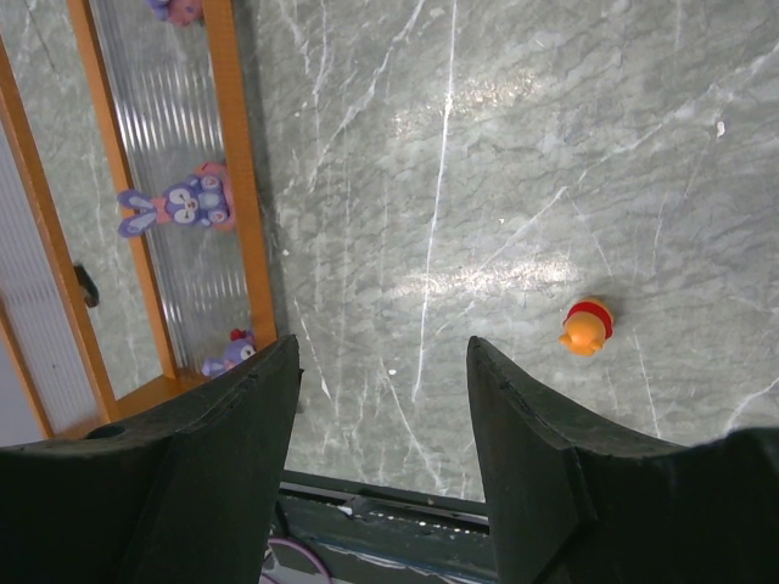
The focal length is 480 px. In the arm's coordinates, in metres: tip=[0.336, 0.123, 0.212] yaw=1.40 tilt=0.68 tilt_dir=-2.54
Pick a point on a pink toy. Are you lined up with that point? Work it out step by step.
Pink toy: pixel (201, 200)
Where the gripper would land if it went straight down: (546, 212)
Offset right in the image ~ -0.281 m
Offset up in the image ~ -0.015 m (measured in the arm's xy plane; from this camera angle, the point appears above the landing spot)
Image right, in the arm's axes = (cos(yaw), sin(yaw)) = (cos(1.40), sin(1.40)) = (0.170, 0.985)
Image up, in the arm's axes = (-sin(yaw), cos(yaw)) = (-0.985, 0.170)
Move = offset right * image right + offset up * image up = -0.281 * (0.170, 0.985) + (-0.015) * (-0.985, 0.170) = (-0.033, -0.279) m
Goal = tip + move = (0.336, 0.123) + (-0.033, -0.279) = (0.303, -0.156) m
Length of the move = sqrt((-0.033)**2 + (-0.279)**2) = 0.281 m
Lined up (within 0.02 m)? 0.281 >= 0.02, so no
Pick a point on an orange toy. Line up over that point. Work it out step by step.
Orange toy: pixel (588, 323)
Where the gripper would land if it went straight down: (546, 212)
Offset right in the image ~ 0.041 m
Offset up in the image ~ -0.054 m
Image right, in the arm's axes = (cos(yaw), sin(yaw)) = (cos(1.40), sin(1.40)) = (0.170, 0.985)
Image up, in the arm's axes = (-sin(yaw), cos(yaw)) = (-0.985, 0.170)
Move = offset right * image right + offset up * image up = 0.041 * (0.170, 0.985) + (-0.054) * (-0.985, 0.170) = (0.060, 0.031) m
Goal = tip + move = (0.336, 0.123) + (0.060, 0.031) = (0.396, 0.154) m
Length of the move = sqrt(0.060**2 + 0.031**2) = 0.068 m
Lined up before moving (within 0.02 m)? 0.068 >= 0.02, so no
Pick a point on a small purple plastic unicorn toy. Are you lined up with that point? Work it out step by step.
Small purple plastic unicorn toy: pixel (241, 347)
Where the gripper would land if it went straight down: (546, 212)
Offset right in the image ~ -0.253 m
Offset up in the image ~ -0.150 m
Image right, in the arm's axes = (cos(yaw), sin(yaw)) = (cos(1.40), sin(1.40)) = (0.170, 0.985)
Image up, in the arm's axes = (-sin(yaw), cos(yaw)) = (-0.985, 0.170)
Move = offset right * image right + offset up * image up = -0.253 * (0.170, 0.985) + (-0.150) * (-0.985, 0.170) = (0.105, -0.275) m
Goal = tip + move = (0.336, 0.123) + (0.105, -0.275) = (0.441, -0.152) m
Length of the move = sqrt(0.105**2 + (-0.275)**2) = 0.294 m
Lined up (within 0.02 m)? 0.294 >= 0.02, so no
